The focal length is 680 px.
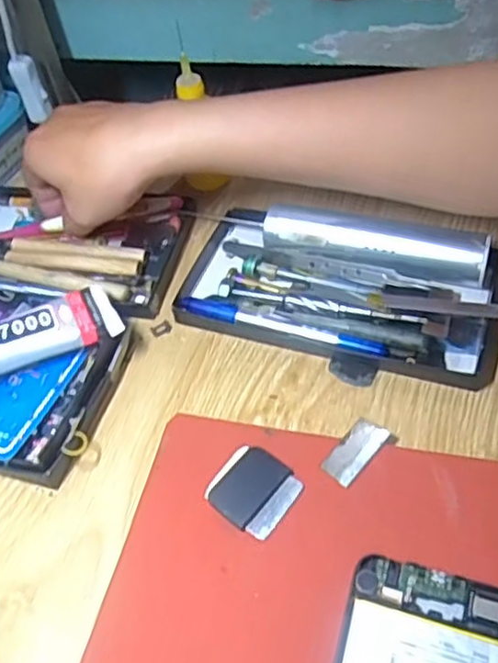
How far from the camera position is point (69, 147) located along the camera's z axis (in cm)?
39.9

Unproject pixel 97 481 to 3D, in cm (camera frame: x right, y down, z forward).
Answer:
(-8.4, 8.3, 38.3)

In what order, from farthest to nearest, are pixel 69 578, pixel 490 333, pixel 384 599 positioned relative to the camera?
1. pixel 490 333
2. pixel 69 578
3. pixel 384 599

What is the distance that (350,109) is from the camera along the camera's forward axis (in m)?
0.356

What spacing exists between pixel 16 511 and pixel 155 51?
44.5 centimetres

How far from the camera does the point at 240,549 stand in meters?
0.341

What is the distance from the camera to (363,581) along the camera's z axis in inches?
12.61

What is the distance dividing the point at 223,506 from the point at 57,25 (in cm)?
50.7

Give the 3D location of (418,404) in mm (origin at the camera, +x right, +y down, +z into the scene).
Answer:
(96, 41, 392)

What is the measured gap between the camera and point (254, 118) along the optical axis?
1.202ft

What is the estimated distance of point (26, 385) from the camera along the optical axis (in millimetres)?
397

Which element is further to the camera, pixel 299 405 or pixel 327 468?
pixel 299 405

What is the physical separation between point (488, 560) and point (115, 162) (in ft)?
0.934

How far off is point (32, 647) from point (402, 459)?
20.1 cm

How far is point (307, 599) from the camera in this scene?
326 millimetres

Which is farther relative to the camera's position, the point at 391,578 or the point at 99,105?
the point at 99,105

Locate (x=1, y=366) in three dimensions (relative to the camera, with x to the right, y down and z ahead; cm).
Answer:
(-14.3, 2.0, 38.9)

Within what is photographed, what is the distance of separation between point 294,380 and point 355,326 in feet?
0.161

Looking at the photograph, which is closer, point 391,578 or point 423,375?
point 391,578

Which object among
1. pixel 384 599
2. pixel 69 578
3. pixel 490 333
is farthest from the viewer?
pixel 490 333

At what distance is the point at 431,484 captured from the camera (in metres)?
0.350

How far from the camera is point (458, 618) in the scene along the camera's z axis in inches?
12.07

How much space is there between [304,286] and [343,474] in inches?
5.33
